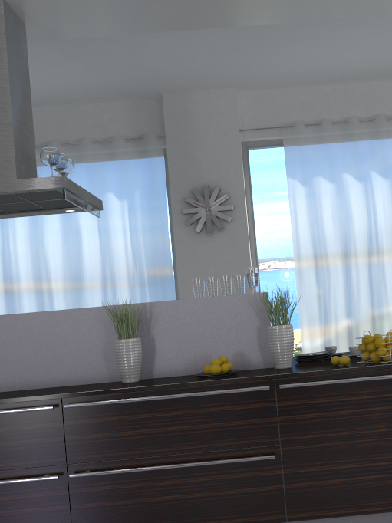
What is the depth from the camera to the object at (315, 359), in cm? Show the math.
Opposite edges: (295, 359), (330, 358)
Actual size parallel to the image plane ≈ 22.1 cm
Size in the image = √((330 − 295)² + (359 − 358)²) = 35 px
Focal length ≈ 680 px
Depth = focal length × actual size ÷ size in the image = 680 × 22.1 ÷ 35 = 429.4 cm
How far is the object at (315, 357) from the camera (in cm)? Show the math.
Opposite edges: (295, 358), (332, 355)
Actual size parallel to the image plane ≈ 23.2 cm
Size in the image = √((332 − 295)² + (358 − 355)²) = 37 px
Depth = focal length × actual size ÷ size in the image = 680 × 23.2 ÷ 37 = 426.4 cm
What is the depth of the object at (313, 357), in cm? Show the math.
Opposite edges: (295, 358), (332, 355)
Actual size parallel to the image plane ≈ 23.3 cm
Size in the image = √((332 − 295)² + (358 − 355)²) = 37 px
Depth = focal length × actual size ÷ size in the image = 680 × 23.3 ÷ 37 = 428.2 cm
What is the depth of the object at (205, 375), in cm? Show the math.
Opposite edges: (196, 374), (238, 372)
Actual size parallel to the image plane ≈ 23.5 cm
Size in the image = √((238 − 196)² + (374 − 372)²) = 42 px
Depth = focal length × actual size ÷ size in the image = 680 × 23.5 ÷ 42 = 380.5 cm
